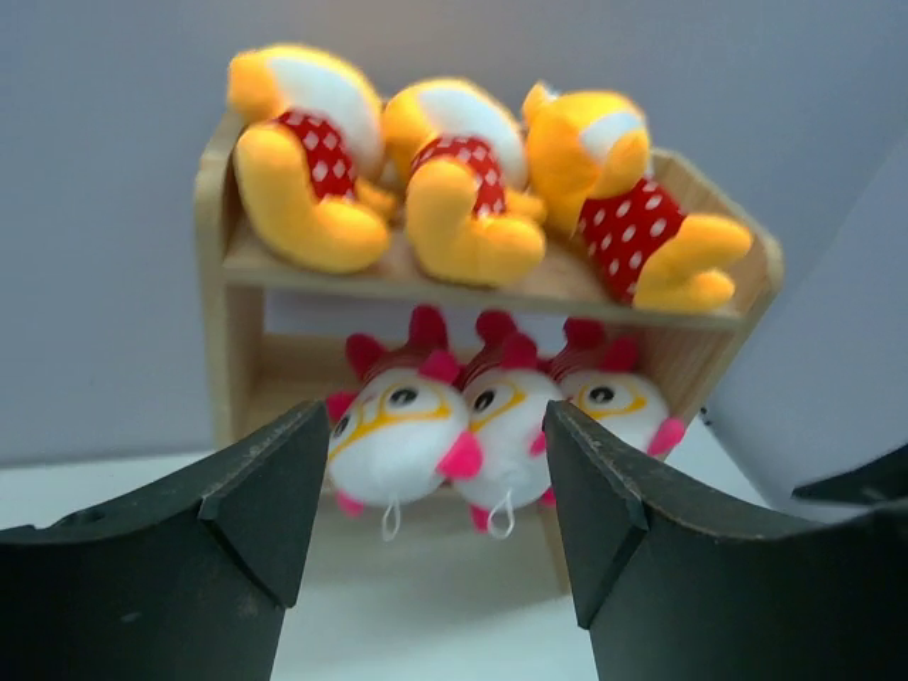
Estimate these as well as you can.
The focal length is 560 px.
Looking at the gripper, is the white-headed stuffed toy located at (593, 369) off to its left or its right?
right
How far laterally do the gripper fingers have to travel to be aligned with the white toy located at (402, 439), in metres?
left: 0.035 m
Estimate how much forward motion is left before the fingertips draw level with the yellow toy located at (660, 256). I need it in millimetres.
177 mm
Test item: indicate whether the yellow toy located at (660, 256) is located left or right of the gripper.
right
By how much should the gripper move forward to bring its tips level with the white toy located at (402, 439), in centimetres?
12.6 cm
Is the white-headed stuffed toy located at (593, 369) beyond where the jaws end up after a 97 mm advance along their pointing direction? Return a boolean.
true
